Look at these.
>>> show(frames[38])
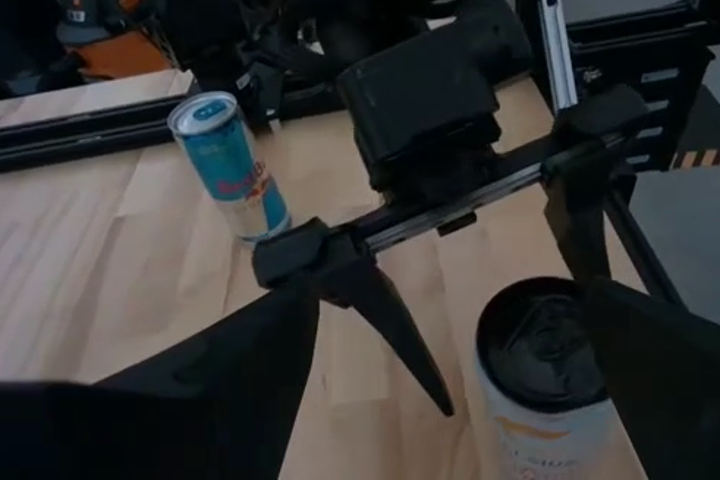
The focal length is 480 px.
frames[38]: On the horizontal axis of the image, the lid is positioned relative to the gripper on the right.
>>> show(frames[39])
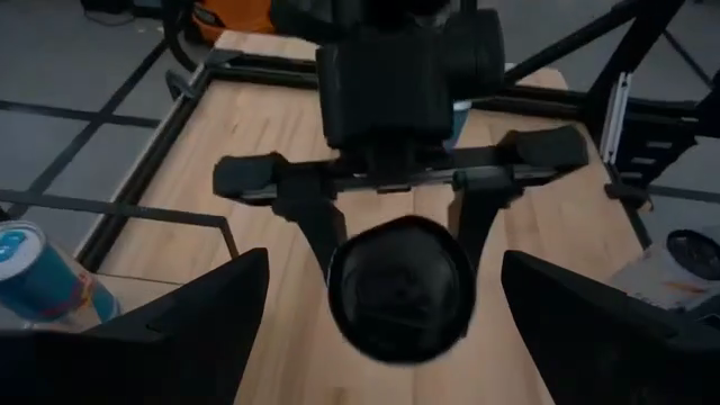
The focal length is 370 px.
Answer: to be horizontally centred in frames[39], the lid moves right.
